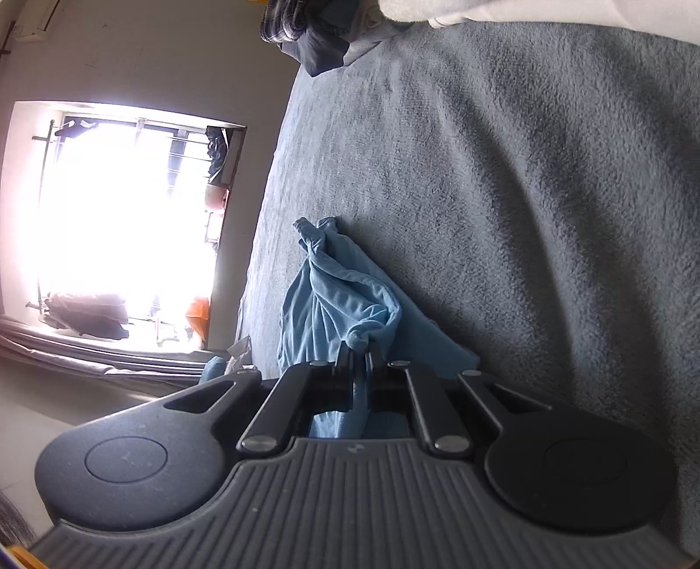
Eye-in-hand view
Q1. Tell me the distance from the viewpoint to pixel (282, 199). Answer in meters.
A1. 0.802

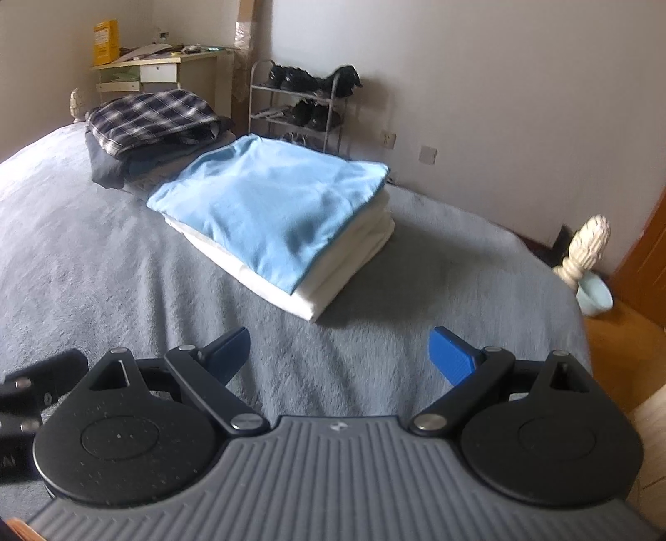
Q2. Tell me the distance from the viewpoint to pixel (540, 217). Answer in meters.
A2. 1.472

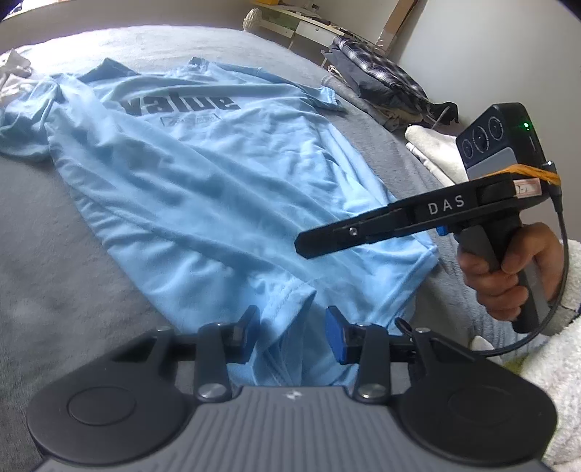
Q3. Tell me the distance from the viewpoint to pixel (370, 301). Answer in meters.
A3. 0.243

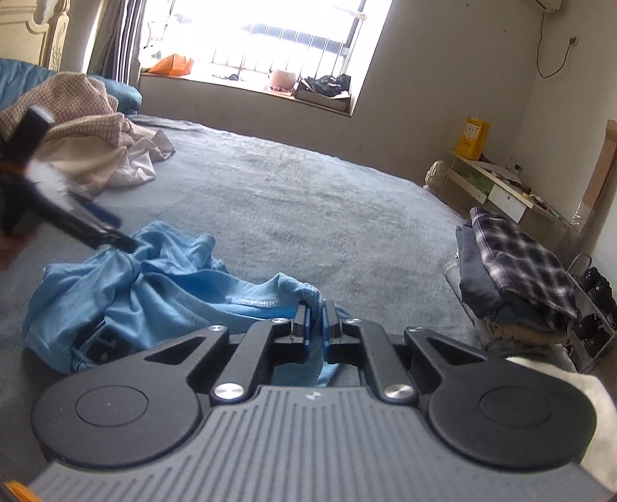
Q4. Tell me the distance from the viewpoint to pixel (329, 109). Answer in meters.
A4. 1.752

